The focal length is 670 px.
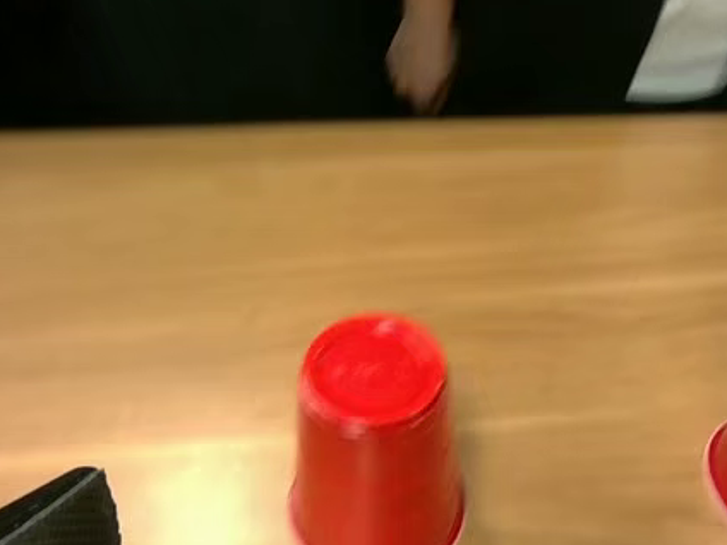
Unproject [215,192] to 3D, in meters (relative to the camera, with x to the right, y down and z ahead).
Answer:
(-0.121, -0.066, 0.568)

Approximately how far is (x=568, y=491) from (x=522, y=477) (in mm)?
26

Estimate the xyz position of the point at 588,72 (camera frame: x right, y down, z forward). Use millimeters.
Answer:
(237, -210, 686)

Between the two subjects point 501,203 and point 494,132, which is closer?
point 501,203

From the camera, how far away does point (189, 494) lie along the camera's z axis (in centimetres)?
36.6

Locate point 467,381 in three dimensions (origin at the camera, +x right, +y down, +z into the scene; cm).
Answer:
(6.5, 6.8, 41.6)

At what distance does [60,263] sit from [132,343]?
0.106 m

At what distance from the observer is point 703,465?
0.365m

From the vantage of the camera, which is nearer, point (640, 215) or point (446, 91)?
point (640, 215)

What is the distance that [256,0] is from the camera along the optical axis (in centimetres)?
64.3

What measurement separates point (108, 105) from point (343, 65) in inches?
9.45

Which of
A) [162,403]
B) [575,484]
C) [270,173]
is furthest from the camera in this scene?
[270,173]

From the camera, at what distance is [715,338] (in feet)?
1.431

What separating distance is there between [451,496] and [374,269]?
0.681 ft

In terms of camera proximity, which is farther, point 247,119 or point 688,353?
point 247,119

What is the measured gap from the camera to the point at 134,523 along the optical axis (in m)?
0.354

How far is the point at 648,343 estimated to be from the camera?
1.428 ft

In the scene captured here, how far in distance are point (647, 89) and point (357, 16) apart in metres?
0.323

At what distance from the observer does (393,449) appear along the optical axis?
0.272 m

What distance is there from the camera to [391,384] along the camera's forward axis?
27.8cm

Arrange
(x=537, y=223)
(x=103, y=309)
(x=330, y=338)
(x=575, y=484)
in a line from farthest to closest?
(x=537, y=223), (x=103, y=309), (x=575, y=484), (x=330, y=338)

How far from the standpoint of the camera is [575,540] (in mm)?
337

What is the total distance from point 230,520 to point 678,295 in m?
0.337
